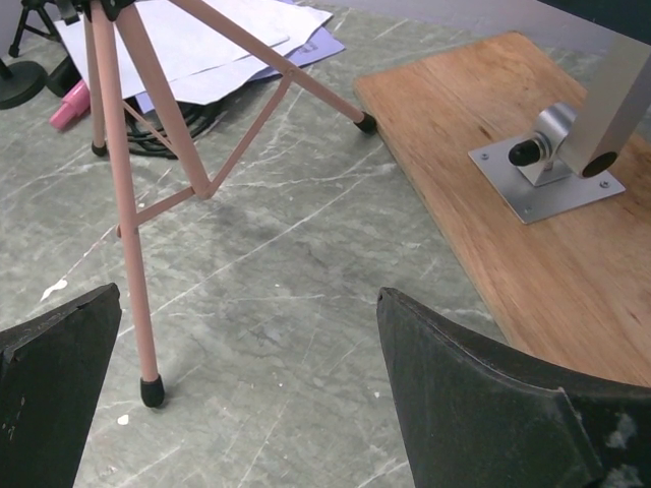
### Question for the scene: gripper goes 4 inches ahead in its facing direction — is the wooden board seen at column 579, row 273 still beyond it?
Yes

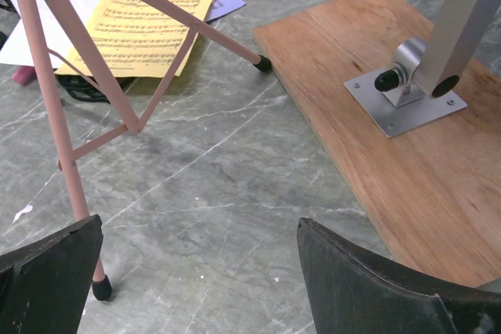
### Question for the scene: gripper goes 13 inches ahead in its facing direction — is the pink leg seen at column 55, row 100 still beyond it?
No

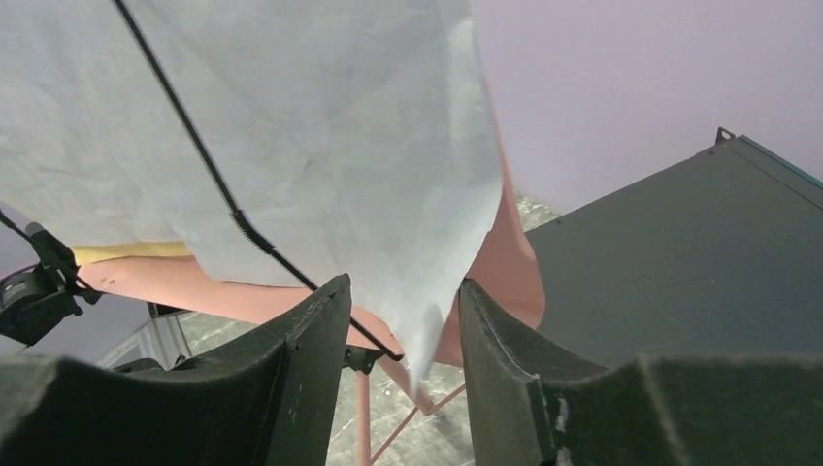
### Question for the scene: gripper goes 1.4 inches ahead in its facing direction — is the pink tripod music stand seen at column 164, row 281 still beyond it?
Yes

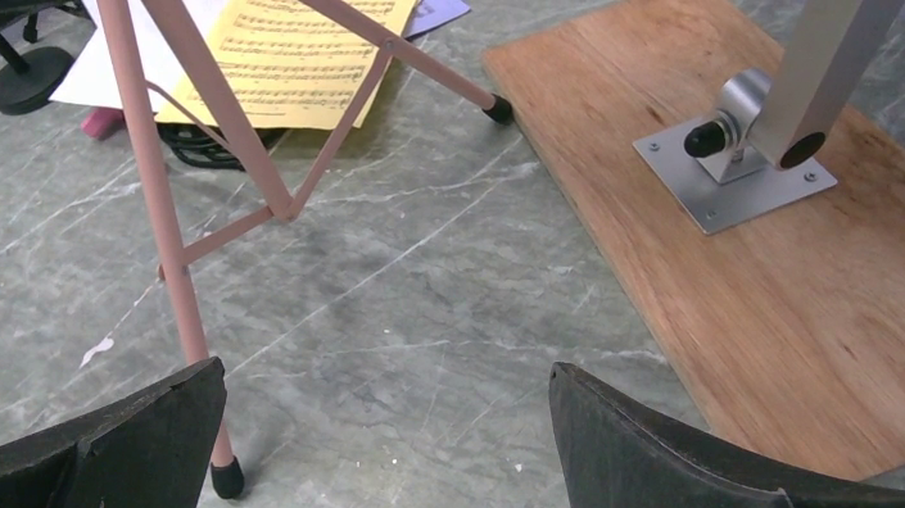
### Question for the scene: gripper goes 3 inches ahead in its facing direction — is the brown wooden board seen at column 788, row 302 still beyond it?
Yes

